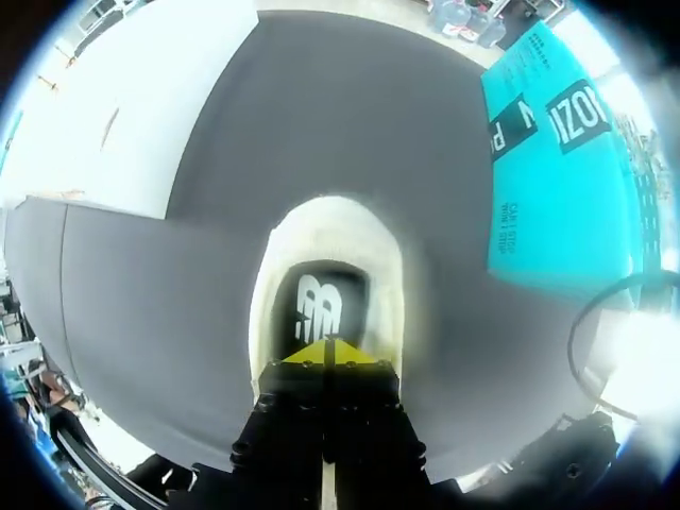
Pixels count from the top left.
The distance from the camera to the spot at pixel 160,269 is 16.7 cm.
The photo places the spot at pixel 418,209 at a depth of 18.5 cm.
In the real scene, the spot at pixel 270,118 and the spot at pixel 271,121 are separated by 0.4 cm, point to point.
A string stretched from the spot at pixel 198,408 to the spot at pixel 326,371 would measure 20.7 cm.
